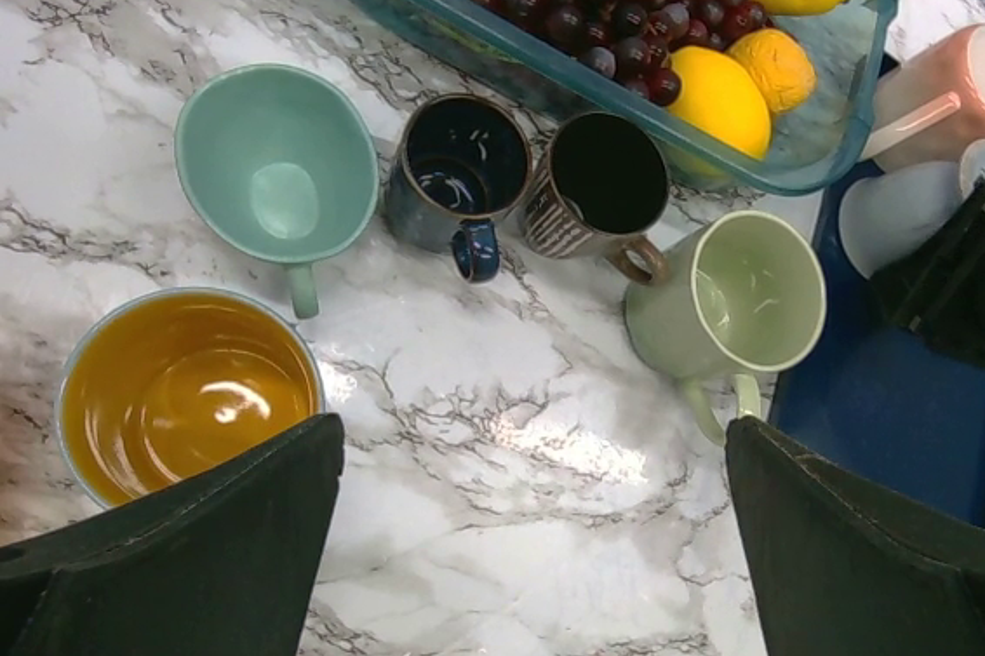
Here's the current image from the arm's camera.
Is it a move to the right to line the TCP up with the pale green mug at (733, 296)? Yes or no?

Yes

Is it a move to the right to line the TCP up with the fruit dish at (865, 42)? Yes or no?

Yes

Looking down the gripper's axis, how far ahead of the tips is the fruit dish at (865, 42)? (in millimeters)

Approximately 359 mm

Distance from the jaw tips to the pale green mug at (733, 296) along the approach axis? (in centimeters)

Approximately 22.5 cm

